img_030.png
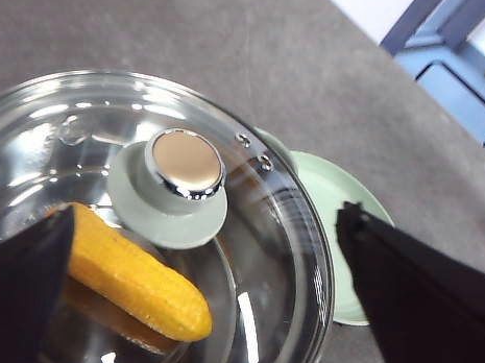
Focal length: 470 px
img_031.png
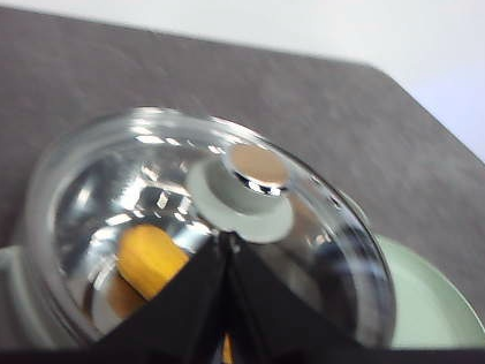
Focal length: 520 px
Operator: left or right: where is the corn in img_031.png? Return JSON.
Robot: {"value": "left"}
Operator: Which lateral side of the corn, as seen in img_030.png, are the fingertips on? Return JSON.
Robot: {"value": "right"}
